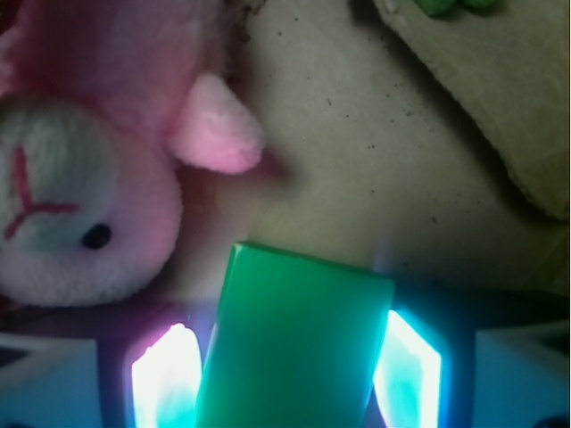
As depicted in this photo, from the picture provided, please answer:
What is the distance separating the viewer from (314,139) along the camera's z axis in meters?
0.07

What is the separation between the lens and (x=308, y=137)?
0.233 feet

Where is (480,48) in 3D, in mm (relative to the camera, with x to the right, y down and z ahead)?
(45, -36, 58)

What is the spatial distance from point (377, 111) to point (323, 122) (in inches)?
0.53

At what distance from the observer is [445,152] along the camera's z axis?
70mm

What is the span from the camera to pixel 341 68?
0.07 m

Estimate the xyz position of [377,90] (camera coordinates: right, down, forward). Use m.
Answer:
(0.026, -0.031, 0.070)

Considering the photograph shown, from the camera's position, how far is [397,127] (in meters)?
0.07

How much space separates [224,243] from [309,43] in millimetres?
53

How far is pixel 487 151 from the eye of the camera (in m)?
0.07

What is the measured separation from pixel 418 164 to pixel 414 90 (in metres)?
0.02

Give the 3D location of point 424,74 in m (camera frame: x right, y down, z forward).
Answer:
(0.037, -0.035, 0.069)

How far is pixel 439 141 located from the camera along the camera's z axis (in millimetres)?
70

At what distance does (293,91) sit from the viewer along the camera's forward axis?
0.07m

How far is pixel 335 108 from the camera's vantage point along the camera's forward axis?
2.78 inches

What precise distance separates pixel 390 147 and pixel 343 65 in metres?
0.02

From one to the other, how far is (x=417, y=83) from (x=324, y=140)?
0.087 feet

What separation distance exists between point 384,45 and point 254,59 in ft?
0.10
